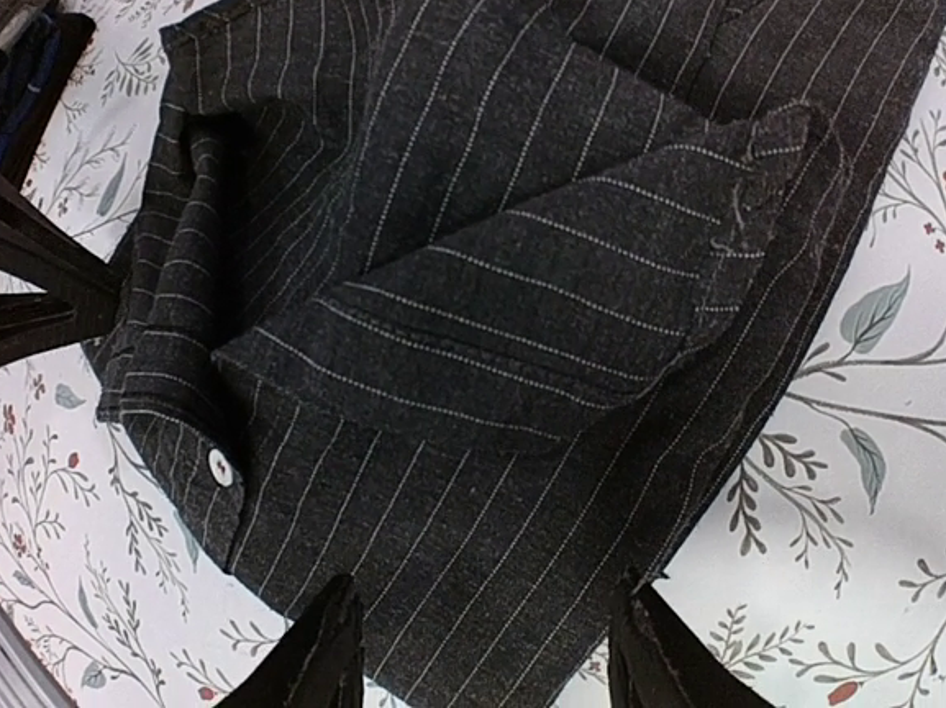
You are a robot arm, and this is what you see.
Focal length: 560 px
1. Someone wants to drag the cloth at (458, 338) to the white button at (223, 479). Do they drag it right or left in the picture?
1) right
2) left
2
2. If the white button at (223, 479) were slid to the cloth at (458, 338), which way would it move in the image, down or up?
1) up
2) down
1
